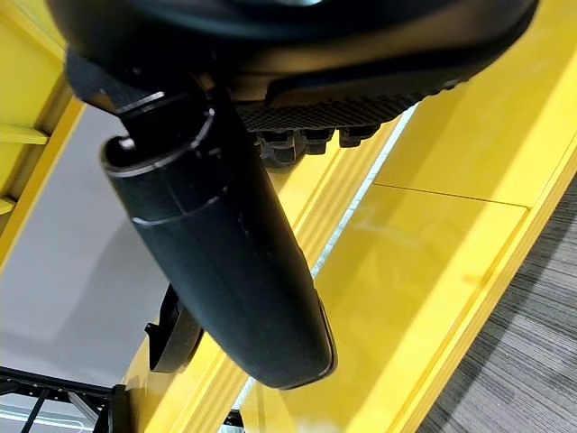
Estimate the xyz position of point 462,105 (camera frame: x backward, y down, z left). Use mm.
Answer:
(-543, -237, -347)

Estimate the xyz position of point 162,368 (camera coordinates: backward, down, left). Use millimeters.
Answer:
(-350, 185, 161)

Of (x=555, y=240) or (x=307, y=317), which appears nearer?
(x=307, y=317)

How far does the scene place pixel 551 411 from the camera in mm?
433

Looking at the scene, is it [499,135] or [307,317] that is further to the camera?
[499,135]

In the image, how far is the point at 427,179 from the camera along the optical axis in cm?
53.2

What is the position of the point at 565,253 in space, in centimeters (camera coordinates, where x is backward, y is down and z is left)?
(-51.3, 5.4, -52.8)

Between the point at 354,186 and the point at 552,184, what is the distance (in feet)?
0.94

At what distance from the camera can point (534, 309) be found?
51.5 centimetres

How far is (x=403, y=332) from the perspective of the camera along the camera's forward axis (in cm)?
42.4

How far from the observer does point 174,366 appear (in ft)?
1.17

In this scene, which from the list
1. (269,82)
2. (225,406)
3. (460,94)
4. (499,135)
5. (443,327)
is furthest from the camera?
(460,94)

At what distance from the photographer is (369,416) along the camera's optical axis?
0.41m

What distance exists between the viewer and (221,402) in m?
0.29

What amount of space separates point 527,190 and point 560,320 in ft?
0.93

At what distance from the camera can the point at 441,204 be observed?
0.48m

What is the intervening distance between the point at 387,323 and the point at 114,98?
0.49 meters

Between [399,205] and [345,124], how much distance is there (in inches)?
20.80

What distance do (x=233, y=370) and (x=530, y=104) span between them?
1.926ft

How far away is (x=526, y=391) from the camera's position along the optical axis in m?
0.47

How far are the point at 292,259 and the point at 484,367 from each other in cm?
67.0

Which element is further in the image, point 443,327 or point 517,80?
point 517,80

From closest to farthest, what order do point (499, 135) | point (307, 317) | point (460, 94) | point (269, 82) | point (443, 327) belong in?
point (269, 82)
point (307, 317)
point (443, 327)
point (499, 135)
point (460, 94)
